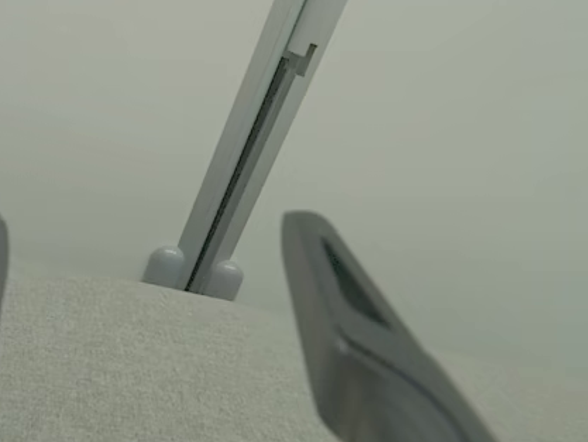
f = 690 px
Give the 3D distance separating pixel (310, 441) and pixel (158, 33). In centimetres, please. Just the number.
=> 44.8
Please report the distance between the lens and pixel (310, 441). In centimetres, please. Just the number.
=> 35.3
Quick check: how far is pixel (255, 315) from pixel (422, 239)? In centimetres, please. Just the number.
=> 43.5
